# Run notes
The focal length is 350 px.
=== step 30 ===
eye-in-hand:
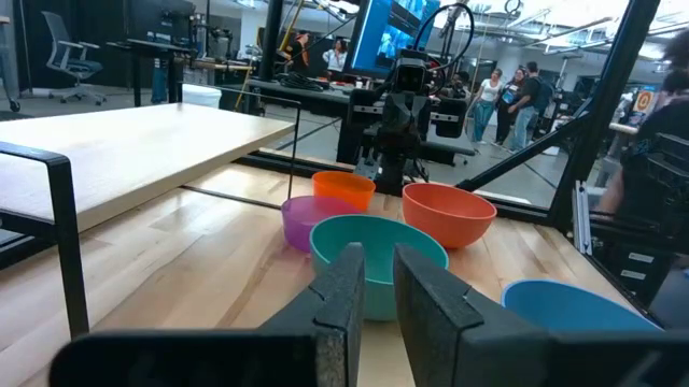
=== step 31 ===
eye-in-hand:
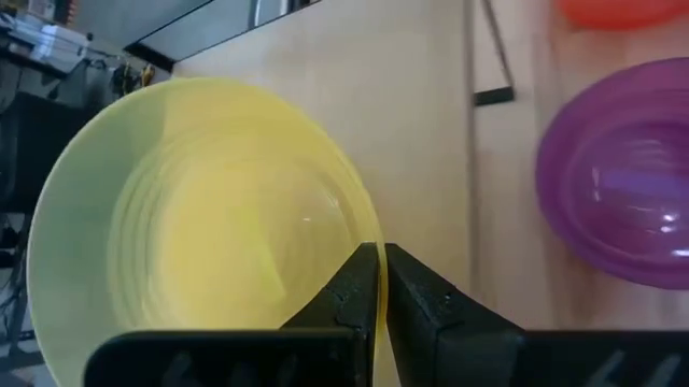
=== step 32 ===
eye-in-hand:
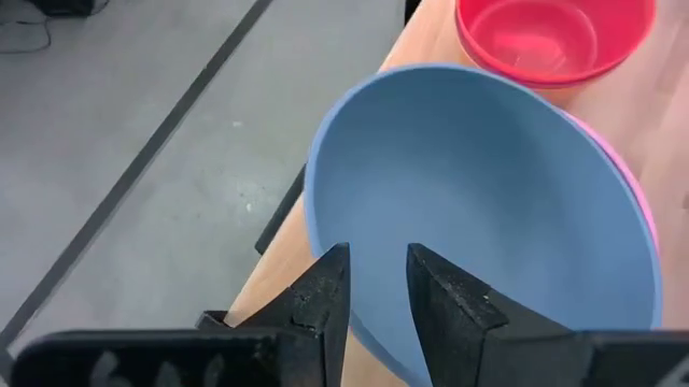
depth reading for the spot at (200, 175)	147 centimetres
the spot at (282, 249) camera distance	26 centimetres
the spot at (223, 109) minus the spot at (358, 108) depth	138 centimetres
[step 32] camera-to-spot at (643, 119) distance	40 centimetres
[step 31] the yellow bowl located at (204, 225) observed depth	14 centimetres
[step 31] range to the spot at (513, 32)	27 centimetres
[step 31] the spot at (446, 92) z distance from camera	13 centimetres
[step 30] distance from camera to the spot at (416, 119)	54 centimetres
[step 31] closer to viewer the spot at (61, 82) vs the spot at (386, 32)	the spot at (386, 32)
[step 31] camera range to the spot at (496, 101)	27 centimetres
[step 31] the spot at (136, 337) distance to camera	4 centimetres
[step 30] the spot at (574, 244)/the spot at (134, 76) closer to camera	the spot at (574, 244)
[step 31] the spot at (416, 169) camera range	13 centimetres
